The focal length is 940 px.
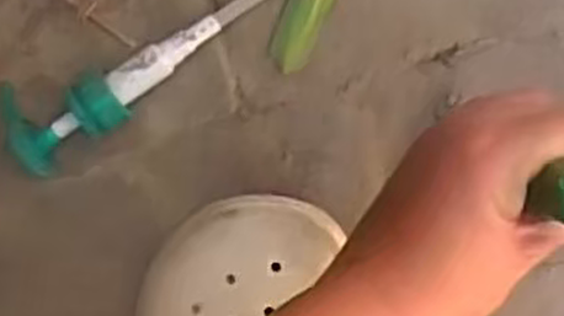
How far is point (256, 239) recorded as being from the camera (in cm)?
43.6

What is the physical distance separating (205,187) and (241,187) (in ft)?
0.064

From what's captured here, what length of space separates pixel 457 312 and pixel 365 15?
183 mm

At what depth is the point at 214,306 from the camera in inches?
17.31

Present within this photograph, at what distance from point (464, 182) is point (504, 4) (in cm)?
16.5

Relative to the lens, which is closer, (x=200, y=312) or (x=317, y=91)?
(x=200, y=312)

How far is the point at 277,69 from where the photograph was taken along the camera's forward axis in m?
0.487

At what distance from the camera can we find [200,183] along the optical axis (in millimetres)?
494

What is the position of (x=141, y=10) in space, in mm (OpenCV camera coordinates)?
(-74, -78, 490)

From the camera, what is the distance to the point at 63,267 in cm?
48.8

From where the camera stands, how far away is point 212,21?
0.472 metres

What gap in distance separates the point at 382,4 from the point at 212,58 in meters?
0.092

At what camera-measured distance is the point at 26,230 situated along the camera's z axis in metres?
0.485

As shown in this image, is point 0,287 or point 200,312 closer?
point 200,312

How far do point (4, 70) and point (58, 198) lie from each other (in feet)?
0.242

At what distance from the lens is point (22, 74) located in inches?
19.23

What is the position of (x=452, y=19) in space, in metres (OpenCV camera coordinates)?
(0.087, -0.071, 0.482)

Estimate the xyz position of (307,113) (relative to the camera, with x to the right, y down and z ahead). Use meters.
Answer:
(0.013, -0.023, 0.489)

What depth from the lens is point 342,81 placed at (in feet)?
1.591

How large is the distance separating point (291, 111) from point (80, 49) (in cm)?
11.4
